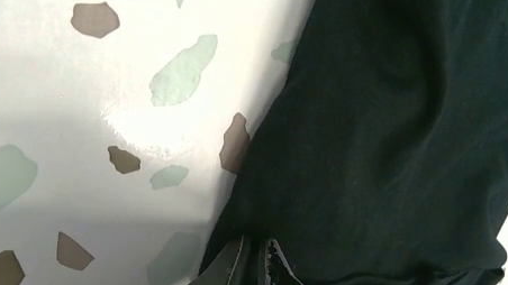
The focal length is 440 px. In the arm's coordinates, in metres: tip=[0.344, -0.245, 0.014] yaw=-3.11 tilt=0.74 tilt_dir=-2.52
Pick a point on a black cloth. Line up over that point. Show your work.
Black cloth: pixel (462, 28)
Where the gripper would land: (246, 238)
Error right in the image ≈ 0.112 m
Error up in the image ≈ 0.061 m
Image right, in the arm's axes = (cos(yaw), sin(yaw)) = (cos(-3.11), sin(-3.11)) = (-1.000, -0.032)
Image up, in the arm's axes = (-sin(yaw), cos(yaw)) = (0.032, -1.000)
Move = error right * image right + error up * image up = 0.112 * (-1.000, -0.032) + 0.061 * (0.032, -1.000) = (-0.110, -0.065) m
Target = tip + move = (0.344, -0.245) + (-0.110, -0.065) = (0.234, -0.310) m
Distance to move = sqrt((-0.110)^2 + (-0.065)^2) = 0.128 m
Lined up before moving (within 0.02 m)? 0.128 >= 0.02, so no
